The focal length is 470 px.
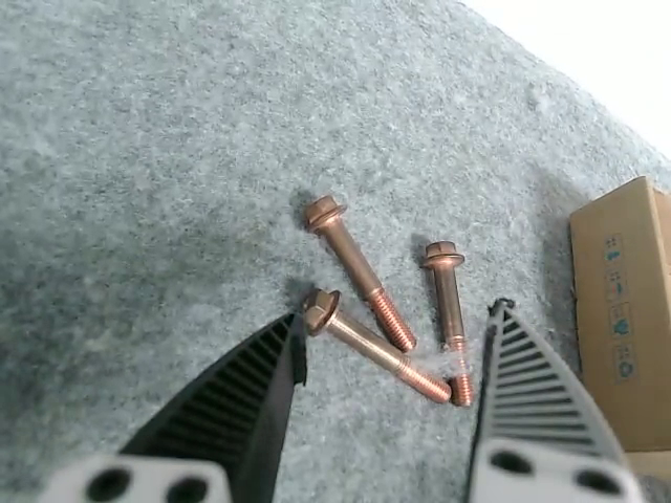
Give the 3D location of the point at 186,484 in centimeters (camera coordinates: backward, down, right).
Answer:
(-7.3, 3.6, -2.3)

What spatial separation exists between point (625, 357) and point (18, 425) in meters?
0.272

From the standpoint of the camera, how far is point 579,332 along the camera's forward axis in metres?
0.283

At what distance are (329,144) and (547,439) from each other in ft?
0.659

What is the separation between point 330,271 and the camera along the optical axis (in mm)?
217

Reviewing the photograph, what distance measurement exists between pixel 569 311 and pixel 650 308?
48 mm

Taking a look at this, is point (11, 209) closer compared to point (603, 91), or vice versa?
point (11, 209)

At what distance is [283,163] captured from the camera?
0.233 meters

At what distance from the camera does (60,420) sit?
14.5 cm

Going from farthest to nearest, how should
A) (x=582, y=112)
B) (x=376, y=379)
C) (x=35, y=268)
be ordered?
(x=582, y=112) → (x=376, y=379) → (x=35, y=268)

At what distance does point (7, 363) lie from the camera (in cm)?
14.5

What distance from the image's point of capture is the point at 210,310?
0.182m

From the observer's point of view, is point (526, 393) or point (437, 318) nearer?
point (526, 393)

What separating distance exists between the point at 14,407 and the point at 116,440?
3.1 centimetres

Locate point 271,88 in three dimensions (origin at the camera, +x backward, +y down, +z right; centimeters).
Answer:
(-25.4, -8.7, -3.5)

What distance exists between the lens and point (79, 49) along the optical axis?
0.684ft

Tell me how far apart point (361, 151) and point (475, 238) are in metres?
0.084

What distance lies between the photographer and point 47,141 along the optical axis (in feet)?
0.598

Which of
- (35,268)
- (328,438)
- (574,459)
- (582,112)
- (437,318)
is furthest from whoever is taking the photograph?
(582,112)

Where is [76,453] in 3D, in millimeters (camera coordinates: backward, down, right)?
(-143, 61, -78)

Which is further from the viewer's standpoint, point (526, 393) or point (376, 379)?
point (376, 379)

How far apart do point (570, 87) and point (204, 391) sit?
0.448m

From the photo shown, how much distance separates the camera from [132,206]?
0.186 m
